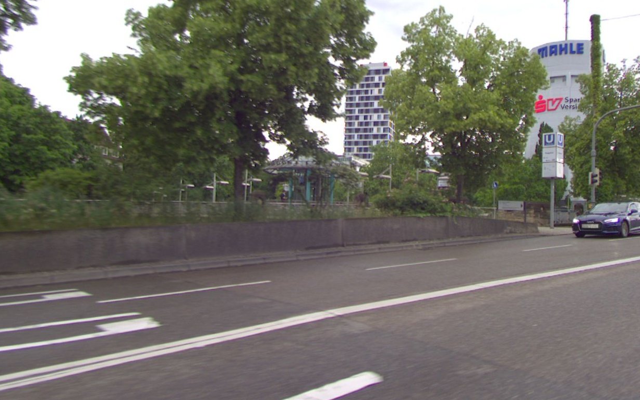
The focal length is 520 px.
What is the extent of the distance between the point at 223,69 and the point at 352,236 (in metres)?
6.26

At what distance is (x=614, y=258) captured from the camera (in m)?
11.3

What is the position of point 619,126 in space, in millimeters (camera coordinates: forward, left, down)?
(28758, -16805, -3935)

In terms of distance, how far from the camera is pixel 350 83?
48.3 ft

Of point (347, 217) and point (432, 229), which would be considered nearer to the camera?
point (347, 217)

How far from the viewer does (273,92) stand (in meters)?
12.7

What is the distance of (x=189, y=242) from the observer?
12.6m

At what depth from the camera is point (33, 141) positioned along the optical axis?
63.1m

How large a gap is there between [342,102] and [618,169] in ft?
72.0

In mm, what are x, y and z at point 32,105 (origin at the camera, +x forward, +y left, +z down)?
(66542, 36837, -11719)

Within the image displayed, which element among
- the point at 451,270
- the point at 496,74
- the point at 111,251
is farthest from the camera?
the point at 496,74

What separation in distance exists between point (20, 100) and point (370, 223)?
70212 millimetres

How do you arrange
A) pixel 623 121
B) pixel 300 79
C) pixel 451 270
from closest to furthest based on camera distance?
pixel 451 270 < pixel 300 79 < pixel 623 121

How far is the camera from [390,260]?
1243cm

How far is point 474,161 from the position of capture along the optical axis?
72.3 feet

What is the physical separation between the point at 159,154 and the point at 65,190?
247 centimetres

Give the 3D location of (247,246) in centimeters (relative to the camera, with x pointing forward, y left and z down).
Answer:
(1362, 189, 118)

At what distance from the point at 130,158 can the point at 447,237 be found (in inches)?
438

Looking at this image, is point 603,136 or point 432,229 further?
point 603,136

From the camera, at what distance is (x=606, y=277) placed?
8.85 m

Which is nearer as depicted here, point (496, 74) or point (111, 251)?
point (111, 251)

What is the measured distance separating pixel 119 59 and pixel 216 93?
227cm

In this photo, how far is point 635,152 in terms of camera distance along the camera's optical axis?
28.6m
